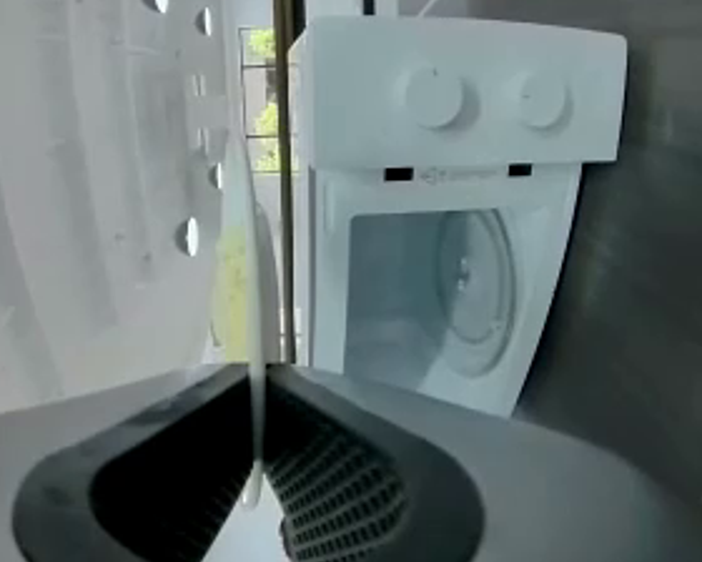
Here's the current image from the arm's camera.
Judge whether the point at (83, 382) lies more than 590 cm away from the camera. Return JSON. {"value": false}
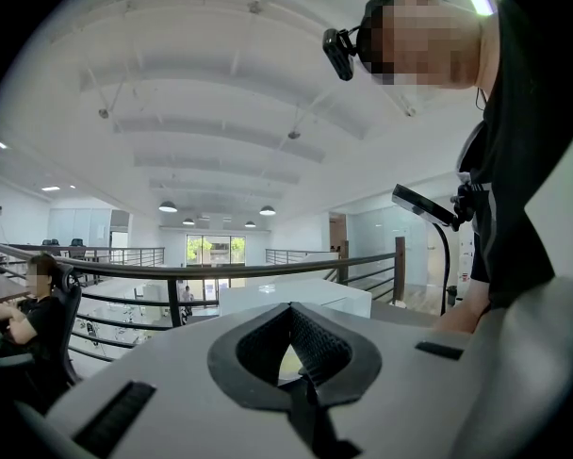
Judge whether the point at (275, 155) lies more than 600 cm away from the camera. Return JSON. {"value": false}
